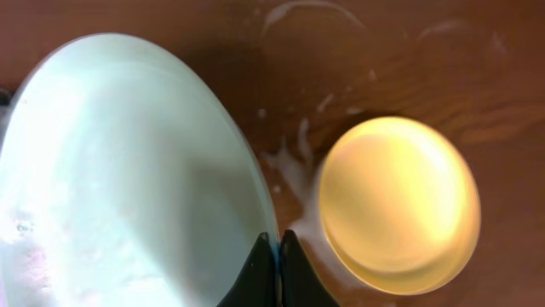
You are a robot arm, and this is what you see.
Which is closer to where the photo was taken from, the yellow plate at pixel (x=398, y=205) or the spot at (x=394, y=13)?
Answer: The yellow plate at pixel (x=398, y=205)
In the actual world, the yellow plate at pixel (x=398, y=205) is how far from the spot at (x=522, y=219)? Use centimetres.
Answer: About 16.7 centimetres
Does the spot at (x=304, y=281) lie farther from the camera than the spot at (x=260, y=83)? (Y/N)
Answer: N
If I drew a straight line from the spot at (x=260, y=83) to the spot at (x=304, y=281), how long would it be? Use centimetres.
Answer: About 27.6 centimetres
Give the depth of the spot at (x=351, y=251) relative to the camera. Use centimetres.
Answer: About 29.2 centimetres
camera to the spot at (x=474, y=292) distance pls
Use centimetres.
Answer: About 30.7 centimetres
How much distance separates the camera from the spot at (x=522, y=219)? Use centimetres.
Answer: About 33.6 centimetres
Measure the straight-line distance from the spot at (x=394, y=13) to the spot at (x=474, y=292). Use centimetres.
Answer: About 35.6 centimetres
